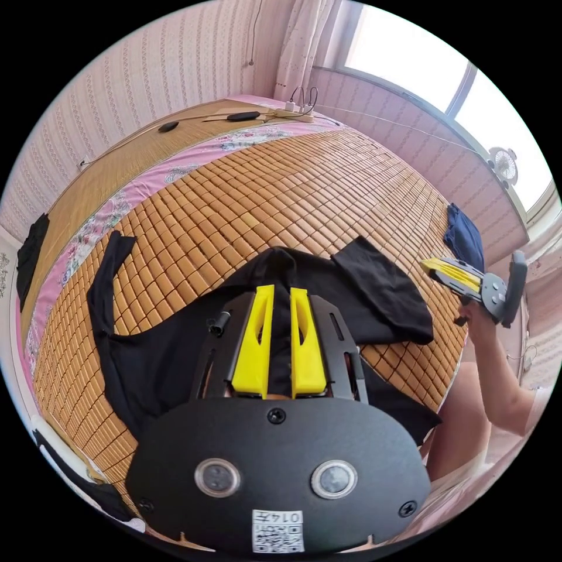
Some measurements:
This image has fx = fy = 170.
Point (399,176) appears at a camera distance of 48.9 centimetres.
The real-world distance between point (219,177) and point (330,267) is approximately 36.3 centimetres.
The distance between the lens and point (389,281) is 29.1 centimetres.
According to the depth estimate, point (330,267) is 28.5 centimetres from the camera.
